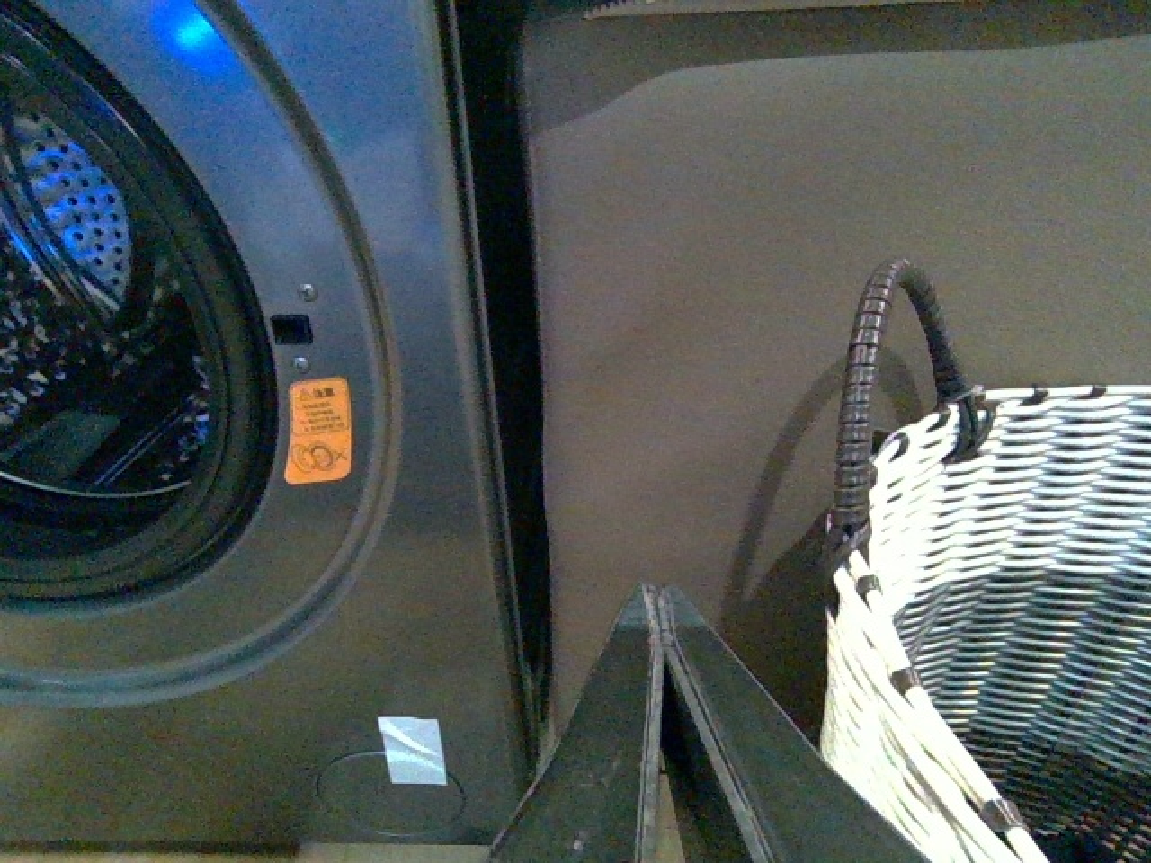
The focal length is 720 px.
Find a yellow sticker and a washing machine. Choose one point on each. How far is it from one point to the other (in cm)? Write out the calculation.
Yellow sticker: pixel (321, 403), depth ≈ 36.4 cm
Washing machine: pixel (173, 549), depth ≈ 42.4 cm
Gap across the image ≈ 13.8 cm
Depth gap = 42.4 - 36.4 = 6.0 cm
Total distance = √(gap across the image² + depth gap²) = √(13.8² + 6.0²) = 15.0 cm
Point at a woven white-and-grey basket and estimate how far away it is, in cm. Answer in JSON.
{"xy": [961, 502], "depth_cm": 36.9}
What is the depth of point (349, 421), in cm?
36.8
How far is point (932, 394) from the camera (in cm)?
36.5
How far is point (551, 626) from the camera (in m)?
0.475
